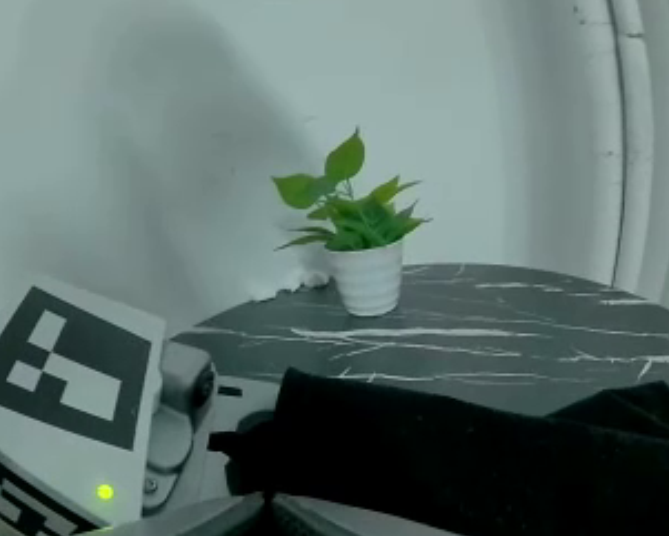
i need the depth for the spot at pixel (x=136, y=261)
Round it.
Approx. 48cm.
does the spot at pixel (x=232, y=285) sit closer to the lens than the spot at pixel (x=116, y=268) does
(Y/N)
N.
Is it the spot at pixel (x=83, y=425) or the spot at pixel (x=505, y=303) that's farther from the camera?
The spot at pixel (x=505, y=303).
